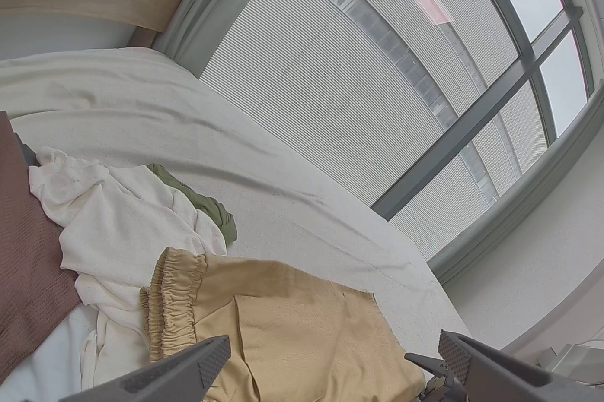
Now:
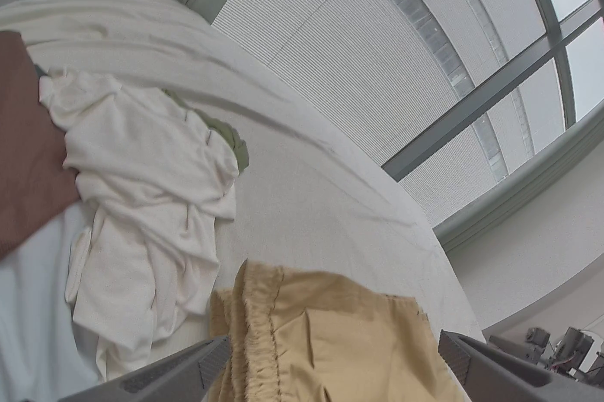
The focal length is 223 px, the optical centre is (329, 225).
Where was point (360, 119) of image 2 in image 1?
[348, 161]
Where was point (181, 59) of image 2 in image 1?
[168, 124]
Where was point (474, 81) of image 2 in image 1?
[456, 110]
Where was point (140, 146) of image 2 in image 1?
[130, 245]
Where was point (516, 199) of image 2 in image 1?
[509, 220]
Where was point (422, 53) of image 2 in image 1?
[403, 92]
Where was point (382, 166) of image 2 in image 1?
[372, 205]
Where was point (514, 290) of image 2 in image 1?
[518, 311]
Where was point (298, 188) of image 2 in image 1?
[287, 251]
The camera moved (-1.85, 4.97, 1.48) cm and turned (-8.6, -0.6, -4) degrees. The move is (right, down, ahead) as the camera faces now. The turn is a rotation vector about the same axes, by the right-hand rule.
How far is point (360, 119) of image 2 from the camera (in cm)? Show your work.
In image 1: (348, 161)
Lens distortion: too large to triangulate
Depth ≈ 120.2 cm
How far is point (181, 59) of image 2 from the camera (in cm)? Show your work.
In image 1: (168, 124)
Lens distortion: too large to triangulate
Depth ≈ 35.0 cm
